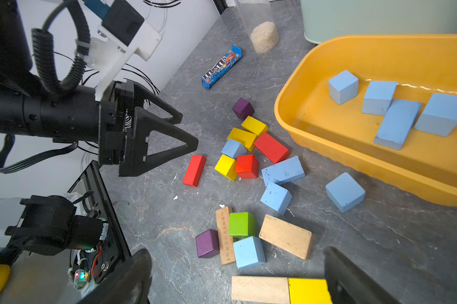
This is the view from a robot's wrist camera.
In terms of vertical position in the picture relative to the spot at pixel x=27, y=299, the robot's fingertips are further up.
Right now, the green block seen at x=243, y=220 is 6.2 inches from the gripper tips.
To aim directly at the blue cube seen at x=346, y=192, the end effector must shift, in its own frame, down.
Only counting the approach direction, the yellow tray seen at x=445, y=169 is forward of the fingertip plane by 4.2 inches.
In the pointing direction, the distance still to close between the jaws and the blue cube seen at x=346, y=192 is 4.1 inches.
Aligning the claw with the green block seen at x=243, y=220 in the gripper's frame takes 0.3 inches to the right and 3.9 inches down.
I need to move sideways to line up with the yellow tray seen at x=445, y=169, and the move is 8.9 inches to the right.
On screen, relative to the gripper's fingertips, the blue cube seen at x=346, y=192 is higher.
